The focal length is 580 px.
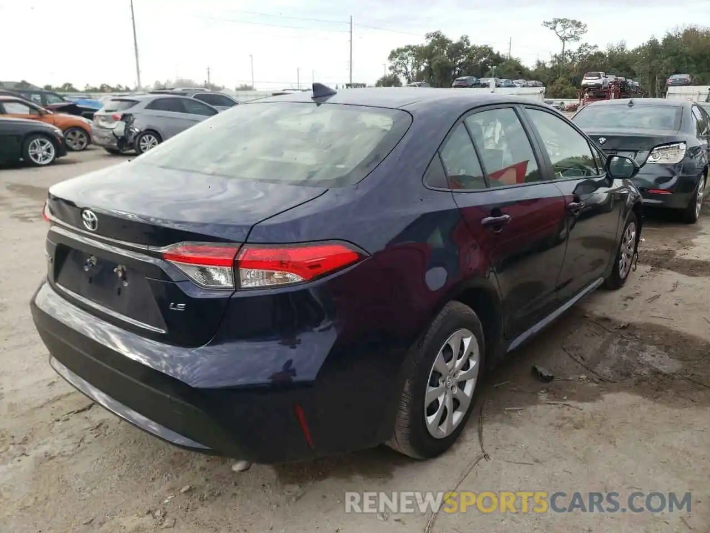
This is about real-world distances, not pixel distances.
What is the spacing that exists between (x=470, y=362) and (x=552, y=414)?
0.68m

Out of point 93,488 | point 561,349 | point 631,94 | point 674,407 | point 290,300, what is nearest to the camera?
point 290,300

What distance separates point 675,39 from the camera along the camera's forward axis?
6081 cm

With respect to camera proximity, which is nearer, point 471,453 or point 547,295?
point 471,453

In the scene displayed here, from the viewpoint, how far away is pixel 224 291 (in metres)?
1.94

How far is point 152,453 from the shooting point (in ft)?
8.75

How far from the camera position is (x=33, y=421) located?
2.89 metres

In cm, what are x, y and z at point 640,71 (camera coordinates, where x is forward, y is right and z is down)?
(5706, 2820, -1927)

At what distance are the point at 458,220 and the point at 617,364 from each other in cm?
185

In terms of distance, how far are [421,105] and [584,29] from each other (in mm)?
78029

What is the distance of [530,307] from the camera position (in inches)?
126

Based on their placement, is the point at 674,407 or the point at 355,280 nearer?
the point at 355,280

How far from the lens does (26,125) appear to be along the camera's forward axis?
39.7 ft

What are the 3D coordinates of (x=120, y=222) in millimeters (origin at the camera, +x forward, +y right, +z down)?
(2094, -852, -160)

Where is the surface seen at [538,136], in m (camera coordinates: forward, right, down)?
(3.39, 1.08, -0.76)

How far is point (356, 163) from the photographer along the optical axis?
2377 mm

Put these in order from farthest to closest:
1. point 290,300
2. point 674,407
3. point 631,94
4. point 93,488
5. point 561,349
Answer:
point 631,94, point 561,349, point 674,407, point 93,488, point 290,300

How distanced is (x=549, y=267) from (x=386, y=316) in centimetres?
154

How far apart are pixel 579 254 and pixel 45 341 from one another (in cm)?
307

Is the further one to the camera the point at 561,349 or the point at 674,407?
the point at 561,349

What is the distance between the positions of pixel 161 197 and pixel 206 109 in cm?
1344

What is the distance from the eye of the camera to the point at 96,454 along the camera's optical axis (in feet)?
8.70

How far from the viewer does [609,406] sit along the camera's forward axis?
3139 mm
